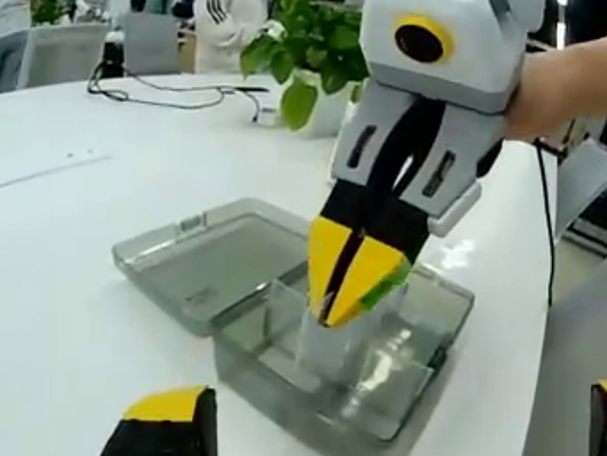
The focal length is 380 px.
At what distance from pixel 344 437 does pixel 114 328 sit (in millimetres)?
167

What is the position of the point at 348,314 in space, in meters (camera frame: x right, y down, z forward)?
(0.019, 0.039, 0.165)

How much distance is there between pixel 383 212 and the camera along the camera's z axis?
16.8 cm

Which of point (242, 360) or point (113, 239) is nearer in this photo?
point (242, 360)

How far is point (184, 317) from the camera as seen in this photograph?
21.3 cm

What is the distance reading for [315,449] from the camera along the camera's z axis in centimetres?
18.2

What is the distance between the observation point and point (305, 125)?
70.2 cm

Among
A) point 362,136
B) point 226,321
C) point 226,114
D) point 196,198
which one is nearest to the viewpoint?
point 362,136

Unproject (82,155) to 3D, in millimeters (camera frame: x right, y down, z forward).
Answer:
(-322, -97, 462)

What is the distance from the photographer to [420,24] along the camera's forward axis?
128mm

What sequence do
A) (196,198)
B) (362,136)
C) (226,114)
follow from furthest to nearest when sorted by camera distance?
(226,114), (196,198), (362,136)

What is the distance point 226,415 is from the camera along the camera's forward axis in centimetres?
19.5

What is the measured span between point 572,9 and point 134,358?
5339 millimetres

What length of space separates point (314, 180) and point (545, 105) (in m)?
0.37

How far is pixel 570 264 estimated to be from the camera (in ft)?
6.44

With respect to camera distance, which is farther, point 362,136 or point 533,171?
point 533,171

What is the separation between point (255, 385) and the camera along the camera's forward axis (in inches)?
7.58

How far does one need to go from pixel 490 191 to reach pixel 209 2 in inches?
46.54

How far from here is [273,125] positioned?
0.76 m

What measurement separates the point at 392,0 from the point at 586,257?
2823 millimetres

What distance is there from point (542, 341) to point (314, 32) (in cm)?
62.4

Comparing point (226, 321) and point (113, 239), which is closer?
point (226, 321)

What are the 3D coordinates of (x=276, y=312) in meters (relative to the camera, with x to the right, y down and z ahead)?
(-0.019, 0.055, 0.242)
